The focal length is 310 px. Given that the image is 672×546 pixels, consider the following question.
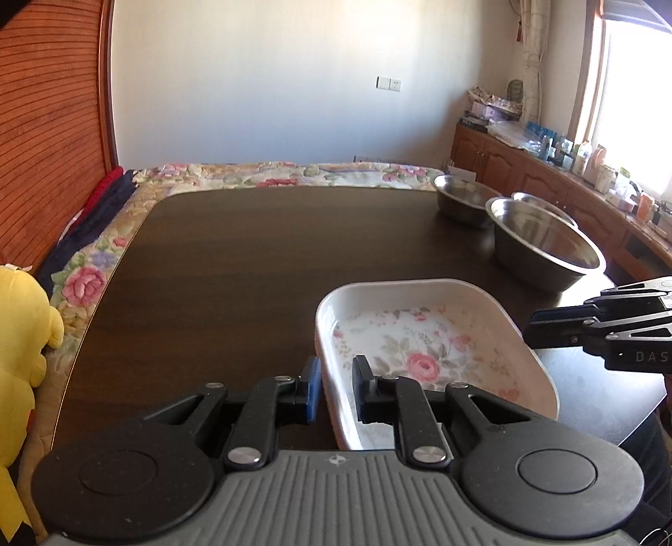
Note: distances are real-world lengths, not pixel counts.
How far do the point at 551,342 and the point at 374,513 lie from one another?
18.9 centimetres

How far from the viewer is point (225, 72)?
152.8cm

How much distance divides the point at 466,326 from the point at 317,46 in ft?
6.85

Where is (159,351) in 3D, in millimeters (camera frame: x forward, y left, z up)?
(208, 136, -45)

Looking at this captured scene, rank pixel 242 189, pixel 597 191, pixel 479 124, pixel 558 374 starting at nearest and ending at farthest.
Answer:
pixel 558 374 < pixel 242 189 < pixel 597 191 < pixel 479 124

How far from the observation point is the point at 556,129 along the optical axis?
1.50 m

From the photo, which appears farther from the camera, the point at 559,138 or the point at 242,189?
the point at 559,138

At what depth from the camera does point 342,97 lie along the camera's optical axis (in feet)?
5.92

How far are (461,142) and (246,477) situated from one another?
2.48 metres

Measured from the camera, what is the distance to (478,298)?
221mm

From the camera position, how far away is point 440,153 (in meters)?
2.18

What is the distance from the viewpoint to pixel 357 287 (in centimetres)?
21.1

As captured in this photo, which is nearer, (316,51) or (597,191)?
(597,191)

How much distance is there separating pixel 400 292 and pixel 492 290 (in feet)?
0.50

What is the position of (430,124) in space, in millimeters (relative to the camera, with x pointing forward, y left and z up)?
(2016, -681, 1245)

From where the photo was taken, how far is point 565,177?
1.19m

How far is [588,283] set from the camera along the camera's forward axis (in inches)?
14.10

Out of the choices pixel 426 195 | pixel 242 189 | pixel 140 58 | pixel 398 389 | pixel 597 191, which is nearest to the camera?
pixel 398 389

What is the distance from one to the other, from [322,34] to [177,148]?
1224mm

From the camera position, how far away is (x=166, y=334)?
22.2 cm

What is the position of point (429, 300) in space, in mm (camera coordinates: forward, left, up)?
(227, -67, -6)

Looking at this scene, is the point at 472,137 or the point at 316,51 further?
the point at 472,137

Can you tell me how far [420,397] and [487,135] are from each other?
2.24 meters
